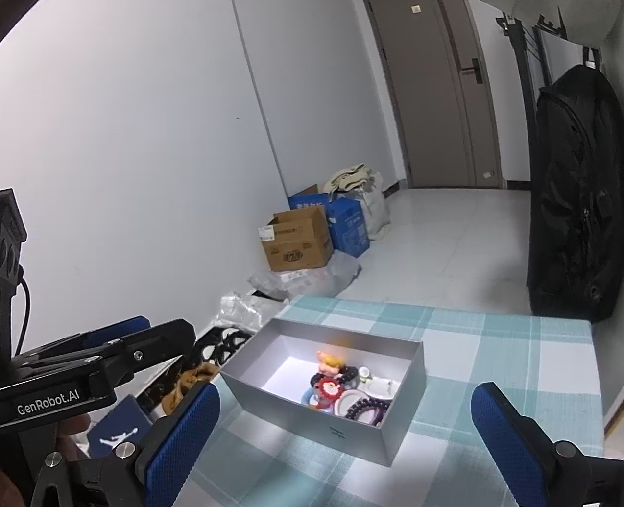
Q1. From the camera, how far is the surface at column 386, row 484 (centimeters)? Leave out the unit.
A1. 18.1

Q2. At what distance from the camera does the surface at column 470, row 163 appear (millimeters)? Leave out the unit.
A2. 2146

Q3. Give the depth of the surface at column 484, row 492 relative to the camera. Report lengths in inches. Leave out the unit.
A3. 5.6

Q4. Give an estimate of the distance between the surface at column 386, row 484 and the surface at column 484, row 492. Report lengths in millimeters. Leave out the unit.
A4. 79

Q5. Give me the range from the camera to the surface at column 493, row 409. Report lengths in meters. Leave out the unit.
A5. 0.072

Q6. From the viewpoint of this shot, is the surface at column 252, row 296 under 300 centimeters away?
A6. Yes

